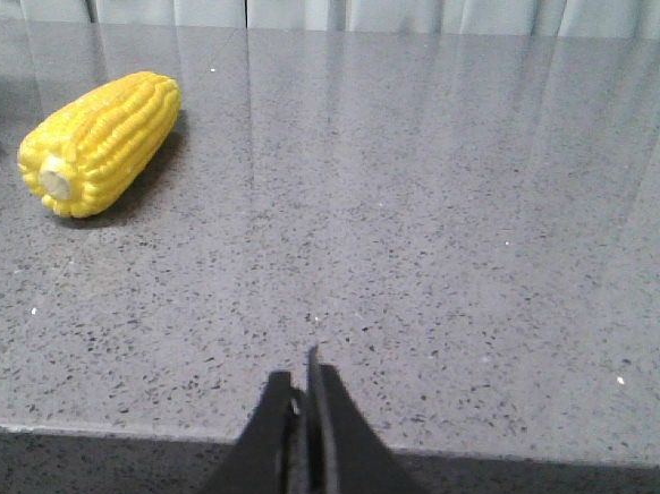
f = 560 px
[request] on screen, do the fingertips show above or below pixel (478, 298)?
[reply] below
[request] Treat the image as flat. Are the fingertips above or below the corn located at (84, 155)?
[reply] below
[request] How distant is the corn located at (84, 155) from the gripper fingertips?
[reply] 0.201 m
